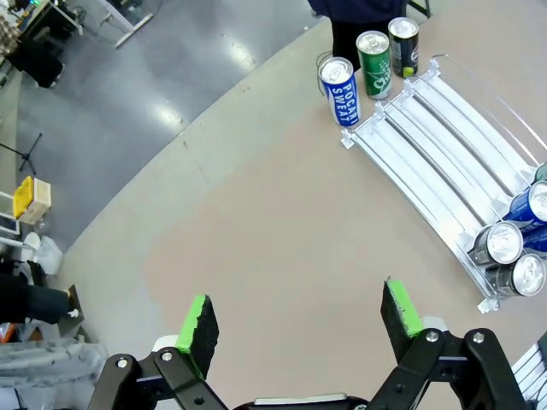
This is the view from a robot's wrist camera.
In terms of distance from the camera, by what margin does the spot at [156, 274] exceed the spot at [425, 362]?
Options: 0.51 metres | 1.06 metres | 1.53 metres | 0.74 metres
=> 0.51 metres
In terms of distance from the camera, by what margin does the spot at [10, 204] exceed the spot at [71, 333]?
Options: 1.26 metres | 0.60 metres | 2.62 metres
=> 0.60 metres
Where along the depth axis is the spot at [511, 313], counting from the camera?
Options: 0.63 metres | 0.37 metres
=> 0.37 metres
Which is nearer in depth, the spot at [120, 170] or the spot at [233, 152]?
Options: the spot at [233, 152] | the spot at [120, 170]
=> the spot at [233, 152]
